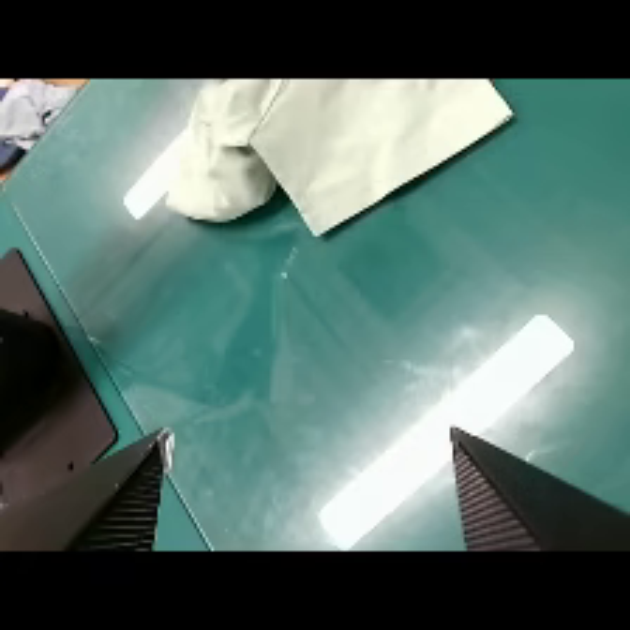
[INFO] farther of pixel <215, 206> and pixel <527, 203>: Pixel <215, 206>.
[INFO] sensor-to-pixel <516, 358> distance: 41cm.
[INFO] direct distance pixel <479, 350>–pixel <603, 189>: 13cm.
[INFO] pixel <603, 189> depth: 41cm.
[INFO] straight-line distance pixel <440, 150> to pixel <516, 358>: 16cm.
